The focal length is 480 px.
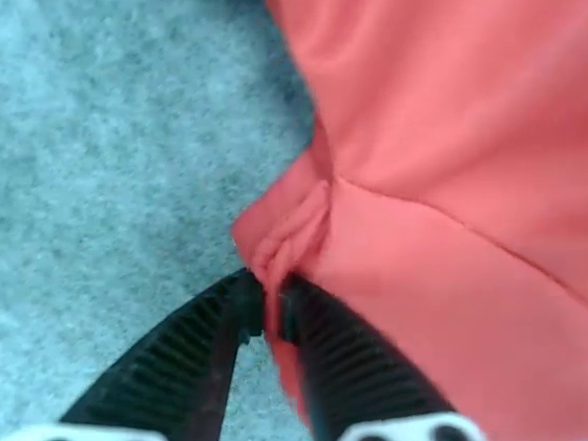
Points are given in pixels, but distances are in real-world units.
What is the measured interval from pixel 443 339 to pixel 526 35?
88mm

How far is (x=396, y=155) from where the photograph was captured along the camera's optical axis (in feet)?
0.389

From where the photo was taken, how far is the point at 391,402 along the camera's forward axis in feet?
0.282

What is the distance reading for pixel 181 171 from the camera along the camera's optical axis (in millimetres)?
129

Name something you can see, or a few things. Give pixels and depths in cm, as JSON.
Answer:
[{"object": "red shirt", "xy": [464, 167], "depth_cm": 12.1}]

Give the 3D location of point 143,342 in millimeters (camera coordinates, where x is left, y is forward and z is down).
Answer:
(32, 101, 26)

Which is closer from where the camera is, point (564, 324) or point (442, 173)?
point (442, 173)

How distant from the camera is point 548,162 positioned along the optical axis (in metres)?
0.121

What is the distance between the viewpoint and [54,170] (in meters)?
0.129

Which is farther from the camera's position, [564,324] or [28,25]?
[564,324]

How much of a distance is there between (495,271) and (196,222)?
0.086m

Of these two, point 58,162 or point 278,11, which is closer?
point 278,11

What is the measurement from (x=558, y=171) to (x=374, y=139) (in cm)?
4.8

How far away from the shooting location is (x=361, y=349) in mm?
101

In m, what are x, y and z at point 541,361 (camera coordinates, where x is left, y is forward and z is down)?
(-0.076, 0.148, 0.044)

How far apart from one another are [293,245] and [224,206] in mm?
22

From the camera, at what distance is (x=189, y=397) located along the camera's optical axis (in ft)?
0.288

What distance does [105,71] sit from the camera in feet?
0.384
